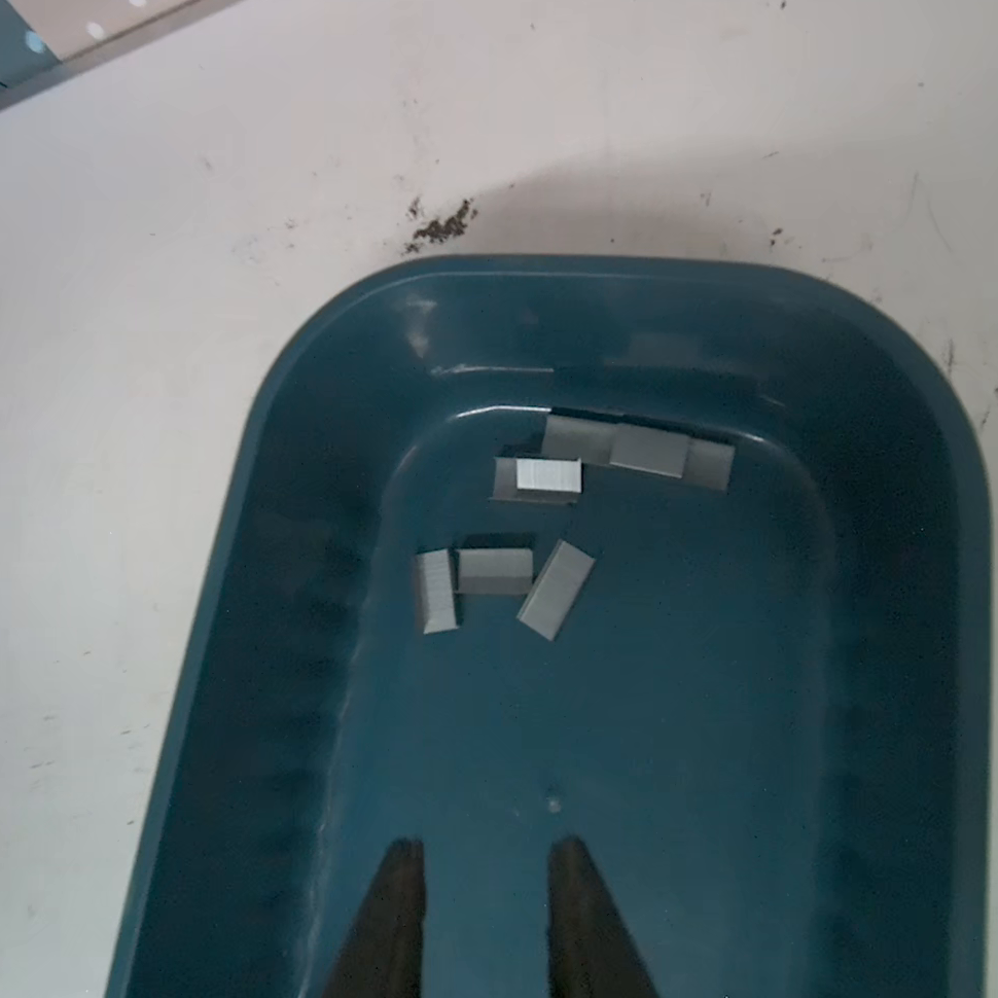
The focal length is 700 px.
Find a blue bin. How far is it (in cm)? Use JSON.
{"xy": [746, 721], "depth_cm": 18.8}
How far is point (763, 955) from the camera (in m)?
0.17
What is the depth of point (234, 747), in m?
0.17
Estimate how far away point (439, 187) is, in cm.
25.9
